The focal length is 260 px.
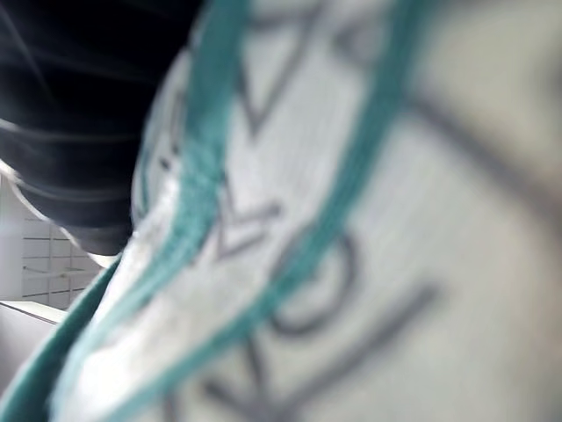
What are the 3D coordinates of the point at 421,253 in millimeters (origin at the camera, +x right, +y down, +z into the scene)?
(35, 7, 62)

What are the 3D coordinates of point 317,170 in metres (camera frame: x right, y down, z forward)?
(0.013, -0.015, 0.079)

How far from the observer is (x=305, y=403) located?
0.062 m

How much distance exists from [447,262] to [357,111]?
44 millimetres

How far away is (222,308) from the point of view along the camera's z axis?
8.1cm

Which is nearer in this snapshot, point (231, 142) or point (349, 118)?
point (349, 118)

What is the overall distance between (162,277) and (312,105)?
0.075 metres

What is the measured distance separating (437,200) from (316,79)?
47 mm

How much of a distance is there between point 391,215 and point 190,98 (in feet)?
0.269

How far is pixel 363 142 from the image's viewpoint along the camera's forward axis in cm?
7.0

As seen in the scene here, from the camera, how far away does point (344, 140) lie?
0.073m

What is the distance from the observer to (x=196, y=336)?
0.227 feet

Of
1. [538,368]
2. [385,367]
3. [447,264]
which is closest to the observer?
[538,368]

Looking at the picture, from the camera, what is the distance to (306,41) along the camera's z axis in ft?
0.261

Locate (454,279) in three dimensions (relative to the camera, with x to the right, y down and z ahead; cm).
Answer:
(4.1, 1.3, 6.0)

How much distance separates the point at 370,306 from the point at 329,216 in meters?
0.035

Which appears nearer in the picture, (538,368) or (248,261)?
(538,368)

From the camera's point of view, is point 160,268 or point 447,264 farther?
point 160,268

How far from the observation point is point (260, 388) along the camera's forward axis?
0.064 m

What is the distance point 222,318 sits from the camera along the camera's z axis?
0.258 ft

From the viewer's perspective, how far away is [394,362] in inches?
3.28

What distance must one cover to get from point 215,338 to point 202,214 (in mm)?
44

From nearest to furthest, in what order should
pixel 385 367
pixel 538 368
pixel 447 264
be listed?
pixel 538 368
pixel 447 264
pixel 385 367
